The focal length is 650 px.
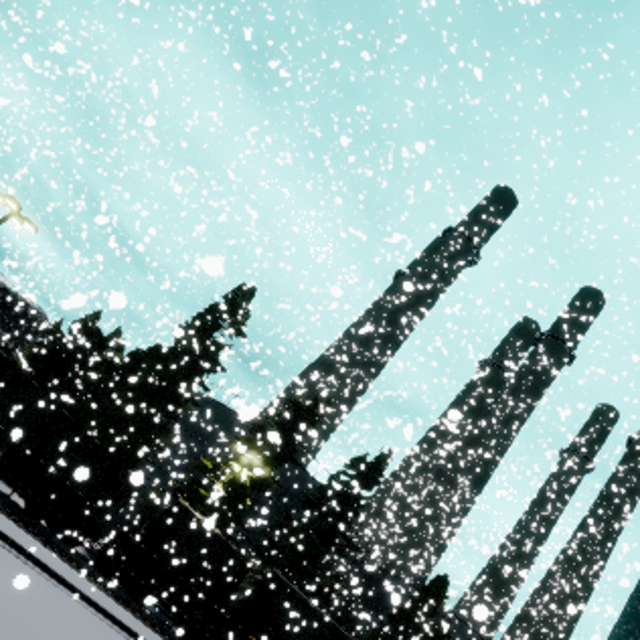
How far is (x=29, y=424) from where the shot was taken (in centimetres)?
2886

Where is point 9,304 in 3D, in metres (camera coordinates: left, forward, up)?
(17.94, 41.22, 0.39)

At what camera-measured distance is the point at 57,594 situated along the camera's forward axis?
1645 centimetres

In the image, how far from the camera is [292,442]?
39.2 meters

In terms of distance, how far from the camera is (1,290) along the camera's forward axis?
38.7 metres

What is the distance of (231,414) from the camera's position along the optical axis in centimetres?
4672

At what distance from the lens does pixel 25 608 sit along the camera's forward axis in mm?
11392

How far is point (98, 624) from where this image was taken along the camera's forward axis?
16.9 m

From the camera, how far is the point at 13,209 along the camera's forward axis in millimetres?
32955

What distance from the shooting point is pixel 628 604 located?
4.01m

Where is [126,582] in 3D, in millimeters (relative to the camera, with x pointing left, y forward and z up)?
(8909, 30304, -12556)

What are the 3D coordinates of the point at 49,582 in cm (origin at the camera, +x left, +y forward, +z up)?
(715, 1759, -720)

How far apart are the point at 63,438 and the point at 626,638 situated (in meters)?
29.1

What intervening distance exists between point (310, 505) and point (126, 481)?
13.1 metres
